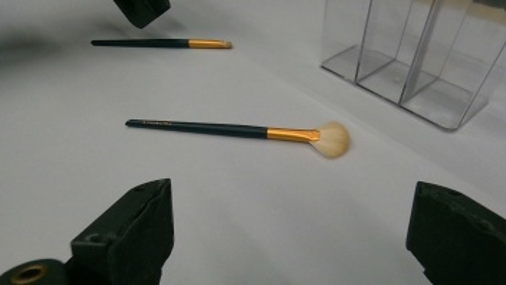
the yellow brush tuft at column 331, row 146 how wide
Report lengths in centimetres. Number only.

2.4

